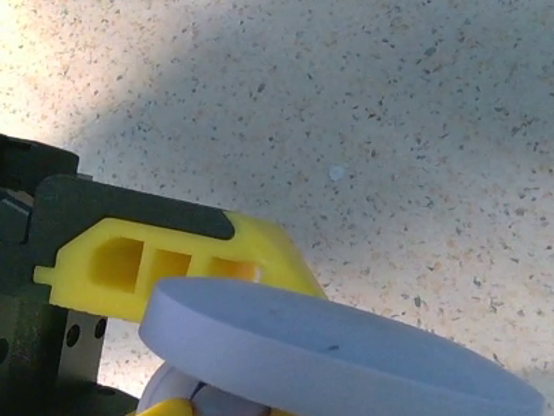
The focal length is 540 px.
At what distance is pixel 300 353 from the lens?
6.2 cm

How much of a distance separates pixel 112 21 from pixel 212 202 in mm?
141

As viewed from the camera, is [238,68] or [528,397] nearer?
[528,397]

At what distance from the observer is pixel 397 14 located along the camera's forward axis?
273mm

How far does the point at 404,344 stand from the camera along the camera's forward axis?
3.03 inches

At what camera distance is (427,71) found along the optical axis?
26.3 centimetres

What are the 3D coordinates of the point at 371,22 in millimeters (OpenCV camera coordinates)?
(47, -93, 277)

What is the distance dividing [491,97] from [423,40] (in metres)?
0.043

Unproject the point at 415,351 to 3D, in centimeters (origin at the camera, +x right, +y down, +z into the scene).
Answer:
(1.9, 2.0, 7.5)

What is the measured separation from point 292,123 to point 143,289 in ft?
0.628

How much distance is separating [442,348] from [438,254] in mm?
174

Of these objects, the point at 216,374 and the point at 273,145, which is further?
the point at 273,145

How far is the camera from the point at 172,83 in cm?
31.1

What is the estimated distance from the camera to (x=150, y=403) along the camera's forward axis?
3.90 inches

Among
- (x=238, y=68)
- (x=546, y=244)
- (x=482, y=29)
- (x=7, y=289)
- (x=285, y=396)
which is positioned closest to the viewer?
(x=285, y=396)

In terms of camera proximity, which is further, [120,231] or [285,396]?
[120,231]

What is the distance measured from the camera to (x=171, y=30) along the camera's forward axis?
12.48 inches

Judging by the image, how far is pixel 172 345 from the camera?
0.222 feet

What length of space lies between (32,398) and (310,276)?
8.1 centimetres

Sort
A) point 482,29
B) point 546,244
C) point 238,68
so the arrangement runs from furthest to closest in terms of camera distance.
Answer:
point 238,68
point 482,29
point 546,244

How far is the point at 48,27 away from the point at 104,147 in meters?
0.103

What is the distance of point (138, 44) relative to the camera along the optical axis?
1.063 feet

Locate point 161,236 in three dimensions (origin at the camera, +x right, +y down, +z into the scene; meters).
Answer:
(-0.023, 0.006, 0.104)
